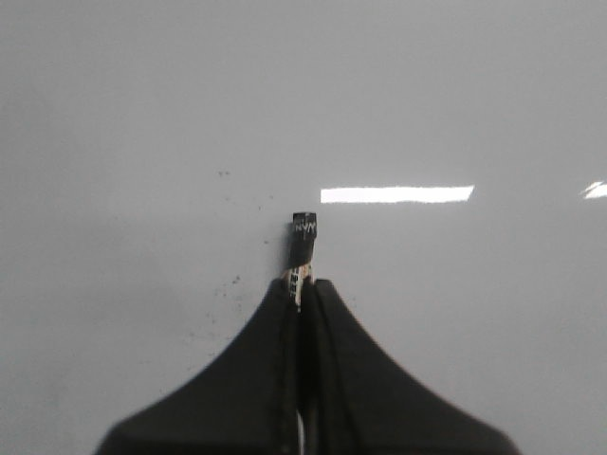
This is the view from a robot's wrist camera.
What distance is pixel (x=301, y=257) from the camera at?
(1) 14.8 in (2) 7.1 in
1
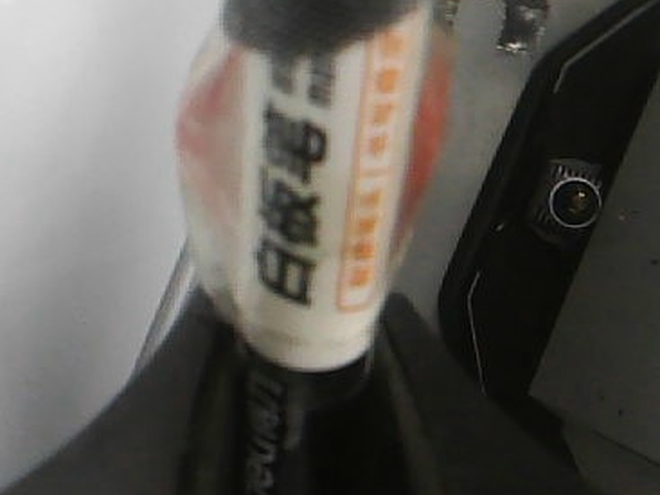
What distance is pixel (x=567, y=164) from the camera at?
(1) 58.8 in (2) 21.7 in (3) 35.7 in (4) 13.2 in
3
